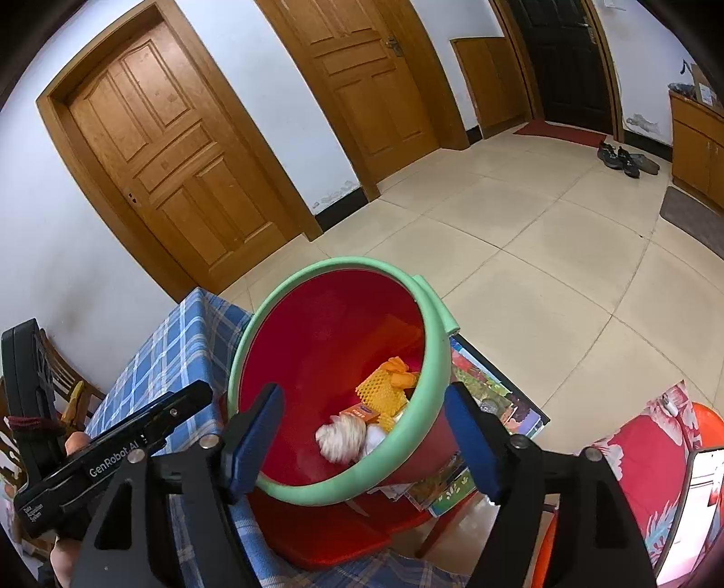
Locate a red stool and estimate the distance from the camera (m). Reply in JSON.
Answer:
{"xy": [317, 534], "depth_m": 0.212}

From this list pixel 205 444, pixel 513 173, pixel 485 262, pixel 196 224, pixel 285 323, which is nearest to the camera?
pixel 205 444

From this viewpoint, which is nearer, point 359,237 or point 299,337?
point 299,337

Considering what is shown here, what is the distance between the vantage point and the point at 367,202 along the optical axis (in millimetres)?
1670

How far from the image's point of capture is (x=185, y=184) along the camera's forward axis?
128.2cm

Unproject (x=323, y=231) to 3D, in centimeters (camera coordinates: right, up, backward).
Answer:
(-24.1, 50.7, -164.1)

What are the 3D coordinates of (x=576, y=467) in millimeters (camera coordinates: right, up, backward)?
(70, -50, -60)

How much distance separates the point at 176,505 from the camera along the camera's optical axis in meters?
0.160

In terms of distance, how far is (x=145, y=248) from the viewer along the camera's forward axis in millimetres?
1201

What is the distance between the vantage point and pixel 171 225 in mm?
1366

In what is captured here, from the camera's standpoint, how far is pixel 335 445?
1.112 ft

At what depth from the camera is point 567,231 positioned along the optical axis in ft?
2.832

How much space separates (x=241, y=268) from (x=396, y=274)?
172.1cm

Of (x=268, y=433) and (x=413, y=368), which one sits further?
(x=413, y=368)

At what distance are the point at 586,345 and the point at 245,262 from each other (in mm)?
1852

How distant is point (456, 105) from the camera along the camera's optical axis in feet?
4.988

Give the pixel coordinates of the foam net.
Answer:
[385,391]

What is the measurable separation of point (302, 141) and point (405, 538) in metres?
1.706

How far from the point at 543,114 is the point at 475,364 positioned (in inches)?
107.72
